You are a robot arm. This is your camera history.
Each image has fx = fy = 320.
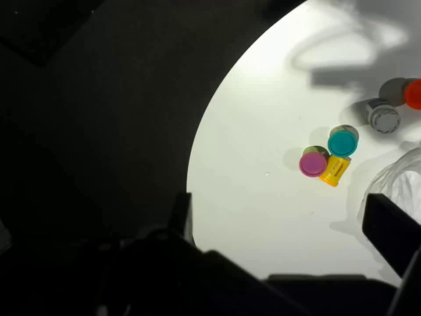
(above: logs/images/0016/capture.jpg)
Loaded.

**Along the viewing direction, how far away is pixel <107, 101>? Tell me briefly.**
Depth: 166.2 cm.

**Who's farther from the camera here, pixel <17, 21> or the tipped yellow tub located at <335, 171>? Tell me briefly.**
Pixel <17, 21> is further away.

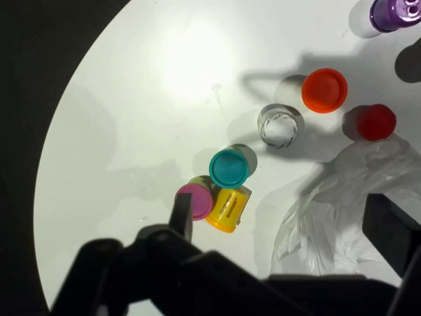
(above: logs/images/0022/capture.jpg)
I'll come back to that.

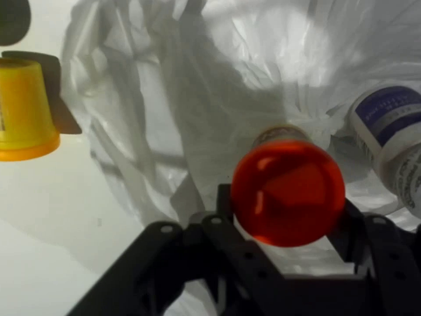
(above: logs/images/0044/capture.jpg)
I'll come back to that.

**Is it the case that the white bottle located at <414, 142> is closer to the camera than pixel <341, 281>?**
No.

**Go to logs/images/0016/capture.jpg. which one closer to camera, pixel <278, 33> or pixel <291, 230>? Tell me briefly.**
It's pixel <278, 33>.

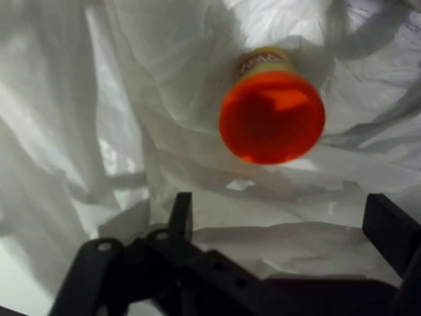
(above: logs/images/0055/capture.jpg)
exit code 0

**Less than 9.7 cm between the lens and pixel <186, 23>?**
No.

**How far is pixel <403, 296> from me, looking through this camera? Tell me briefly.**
Roughly 7.6 cm.

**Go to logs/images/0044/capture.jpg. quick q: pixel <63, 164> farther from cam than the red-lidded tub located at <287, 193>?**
Yes.

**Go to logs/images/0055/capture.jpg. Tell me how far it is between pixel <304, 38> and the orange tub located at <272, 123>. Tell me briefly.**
Straight line: 5.7 cm.

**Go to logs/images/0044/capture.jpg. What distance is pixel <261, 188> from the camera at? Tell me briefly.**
That's 14.3 cm.

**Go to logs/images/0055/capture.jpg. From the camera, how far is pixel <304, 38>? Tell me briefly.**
Its depth is about 17.6 cm.

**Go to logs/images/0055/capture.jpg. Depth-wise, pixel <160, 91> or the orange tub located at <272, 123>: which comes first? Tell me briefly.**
The orange tub located at <272, 123>, I think.

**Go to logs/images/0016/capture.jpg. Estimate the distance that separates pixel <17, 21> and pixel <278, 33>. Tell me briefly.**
Approximately 152.0 cm.

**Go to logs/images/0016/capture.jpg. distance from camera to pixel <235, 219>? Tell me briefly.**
It's about 77.3 cm away.

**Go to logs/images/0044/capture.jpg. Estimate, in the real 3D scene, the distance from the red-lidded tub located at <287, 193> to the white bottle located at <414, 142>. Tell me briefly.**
About 6.7 cm, straight-line.

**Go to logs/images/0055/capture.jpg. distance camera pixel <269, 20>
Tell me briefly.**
About 17.1 cm from the camera.

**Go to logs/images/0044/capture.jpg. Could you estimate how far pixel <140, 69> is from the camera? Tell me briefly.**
That's 20.3 cm.

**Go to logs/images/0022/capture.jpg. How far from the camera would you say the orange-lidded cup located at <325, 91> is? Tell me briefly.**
Somewhere near 37.1 cm.

